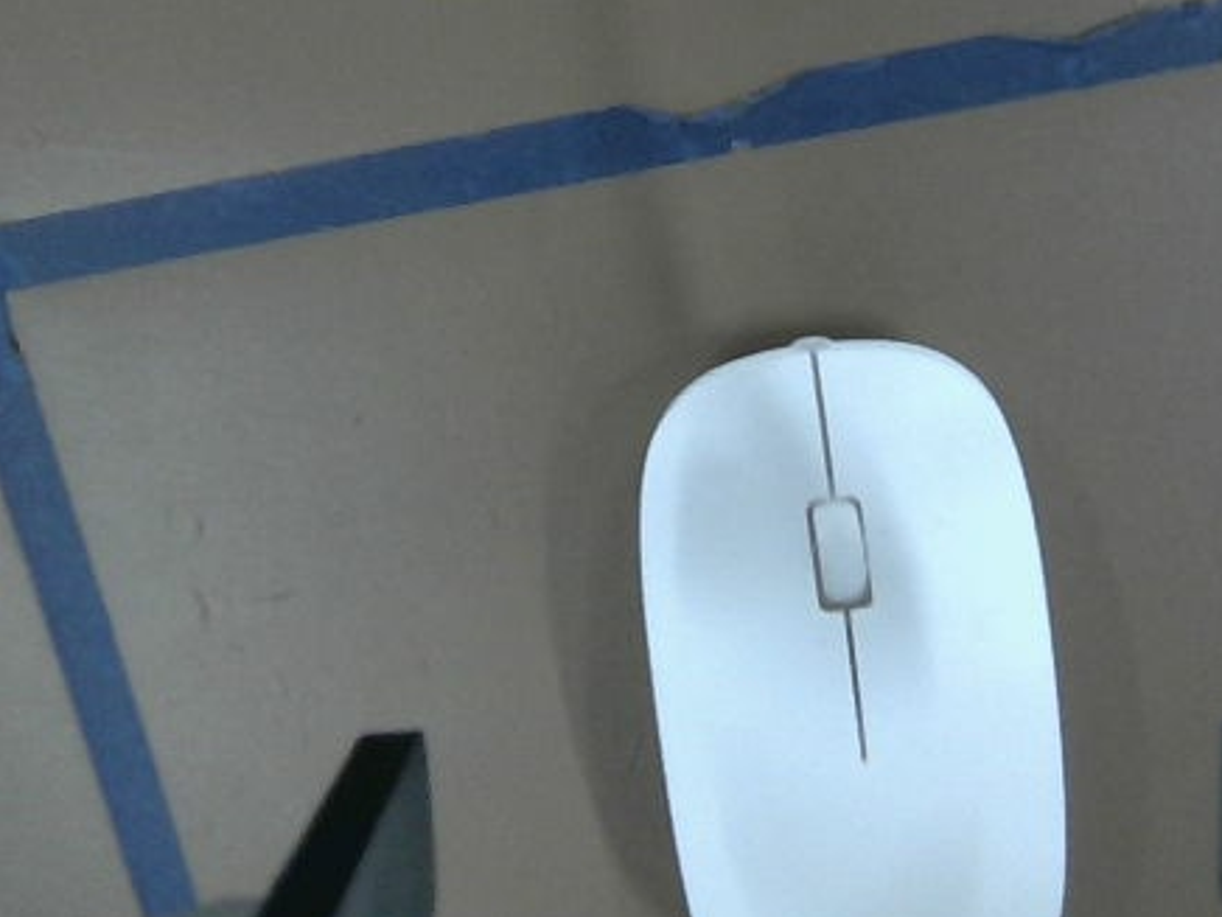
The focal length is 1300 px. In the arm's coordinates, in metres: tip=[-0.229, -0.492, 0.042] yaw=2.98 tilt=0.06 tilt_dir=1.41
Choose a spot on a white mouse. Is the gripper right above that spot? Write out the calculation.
White mouse: pixel (842, 570)
Where the gripper would land: (804, 661)
Error right in the image ≈ 0.006 m
Error up in the image ≈ 0.014 m
Image right, in the arm's axes = (cos(yaw), sin(yaw)) = (cos(2.98), sin(2.98)) = (-0.987, 0.161)
Image up, in the arm's axes = (-sin(yaw), cos(yaw)) = (-0.161, -0.987)
Move = error right × image right + error up × image up = 0.006 × (-0.987, 0.161) + 0.014 × (-0.161, -0.987) = (-0.008, -0.013) m
Goal = tip + move = (-0.229, -0.492) + (-0.008, -0.013) = (-0.237, -0.505) m
Distance to move = √((-0.008)² + (-0.013)²) = 0.015 m
Lined up (within 0.02 m)? 0.015 < 0.02, so yes
